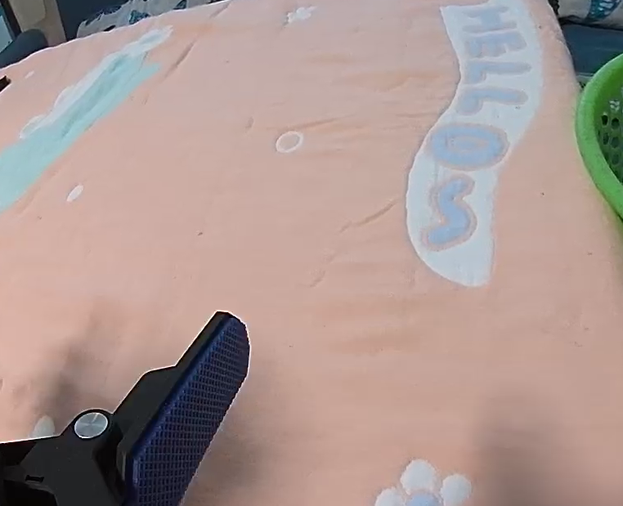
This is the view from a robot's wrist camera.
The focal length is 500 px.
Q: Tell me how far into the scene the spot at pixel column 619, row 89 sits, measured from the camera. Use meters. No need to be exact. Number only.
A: 0.33
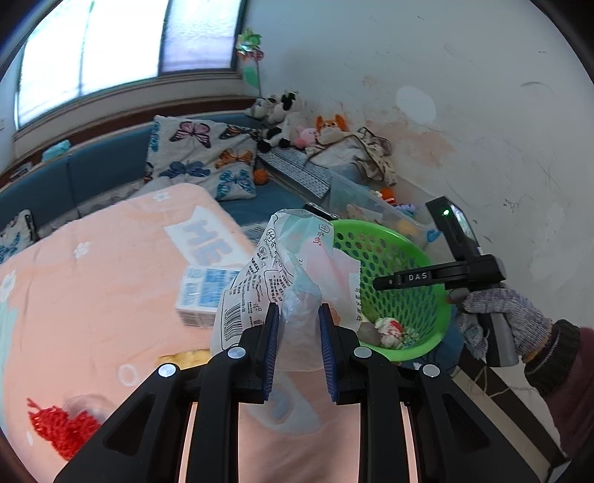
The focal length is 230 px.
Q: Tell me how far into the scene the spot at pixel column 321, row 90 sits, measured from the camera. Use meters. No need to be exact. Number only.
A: 1.00
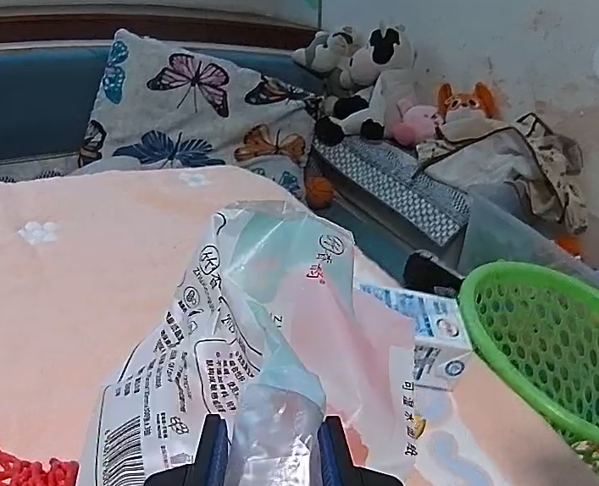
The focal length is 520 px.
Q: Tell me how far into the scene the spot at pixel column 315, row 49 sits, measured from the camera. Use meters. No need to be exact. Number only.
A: 1.48
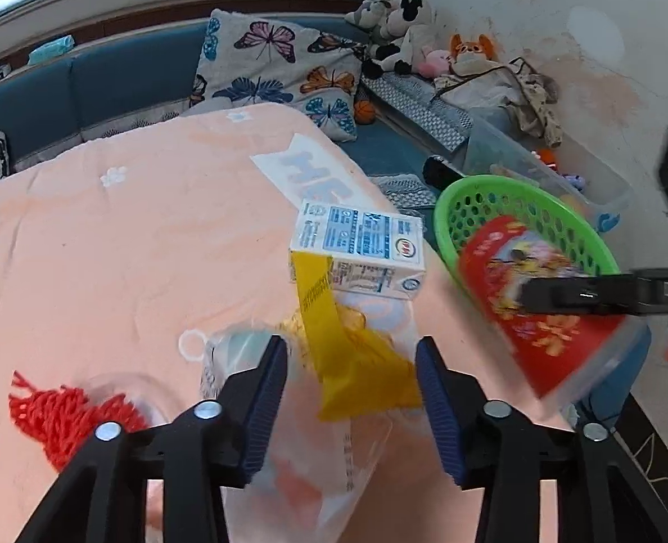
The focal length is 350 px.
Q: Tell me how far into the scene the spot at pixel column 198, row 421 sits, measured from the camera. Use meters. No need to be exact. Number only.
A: 0.07
